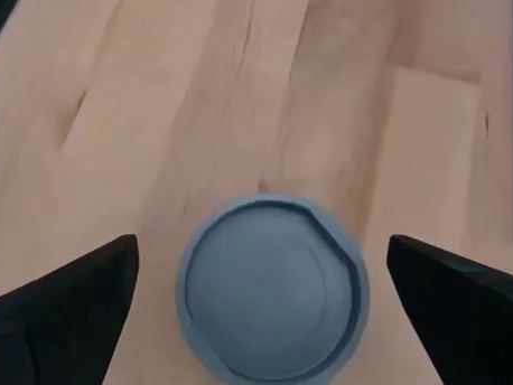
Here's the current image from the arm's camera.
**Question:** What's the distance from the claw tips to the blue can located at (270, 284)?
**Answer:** I estimate 1.6 centimetres.

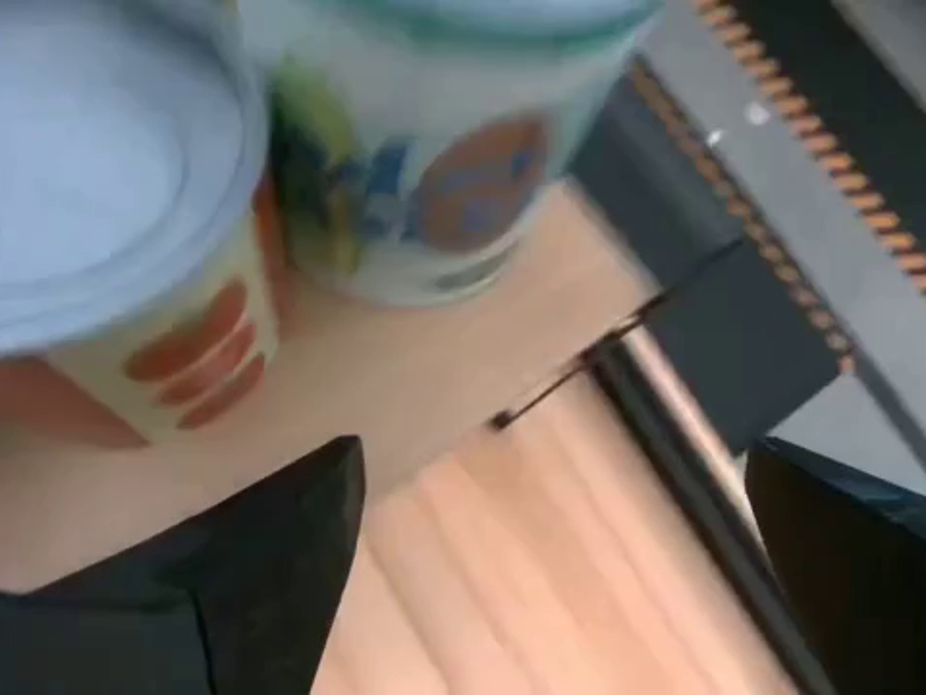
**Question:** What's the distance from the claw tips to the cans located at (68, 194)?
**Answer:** I estimate 8.5 centimetres.

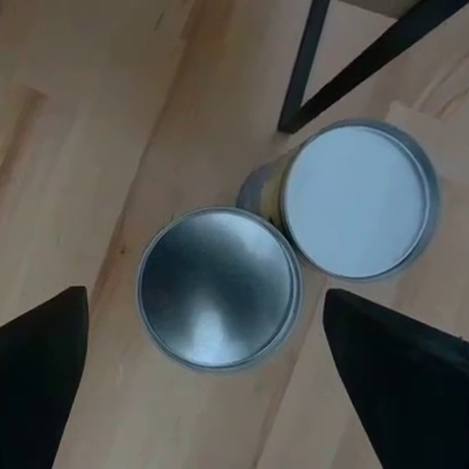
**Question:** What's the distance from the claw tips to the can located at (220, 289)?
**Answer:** I estimate 6.5 centimetres.

